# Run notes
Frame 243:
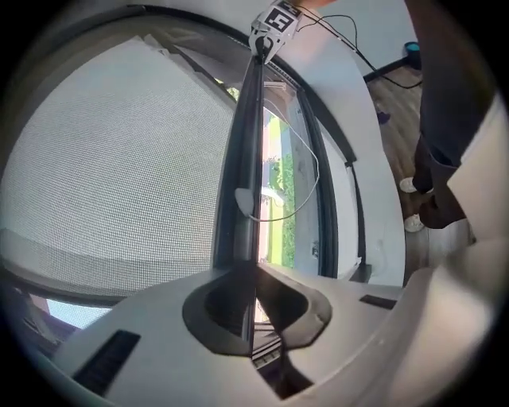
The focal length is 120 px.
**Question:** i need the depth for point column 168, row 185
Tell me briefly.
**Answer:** 28.0 centimeters from the camera.

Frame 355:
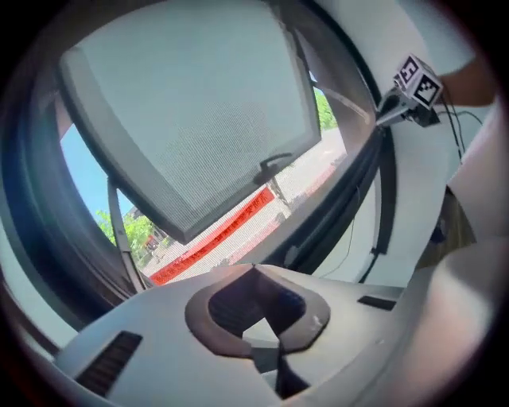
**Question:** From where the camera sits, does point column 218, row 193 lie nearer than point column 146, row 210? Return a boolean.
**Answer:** False

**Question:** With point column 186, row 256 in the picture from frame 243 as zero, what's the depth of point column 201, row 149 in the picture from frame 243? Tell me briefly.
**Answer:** Around 8.0 centimeters deeper.

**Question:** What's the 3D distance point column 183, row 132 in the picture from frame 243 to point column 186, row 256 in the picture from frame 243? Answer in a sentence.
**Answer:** It comes to 37.9 centimeters.

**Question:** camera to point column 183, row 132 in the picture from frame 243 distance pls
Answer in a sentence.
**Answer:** The camera is 31.9 centimeters from point column 183, row 132 in the picture from frame 243.

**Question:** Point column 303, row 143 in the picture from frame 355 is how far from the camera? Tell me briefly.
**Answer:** About 54.0 centimeters.

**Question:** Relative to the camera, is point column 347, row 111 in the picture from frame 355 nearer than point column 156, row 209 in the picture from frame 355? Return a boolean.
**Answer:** False

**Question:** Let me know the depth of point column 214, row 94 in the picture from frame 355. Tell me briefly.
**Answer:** Close to 27.1 centimeters.

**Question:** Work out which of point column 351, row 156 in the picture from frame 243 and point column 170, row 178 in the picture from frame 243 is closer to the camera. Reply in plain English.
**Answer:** Point column 170, row 178 in the picture from frame 243, it seems.

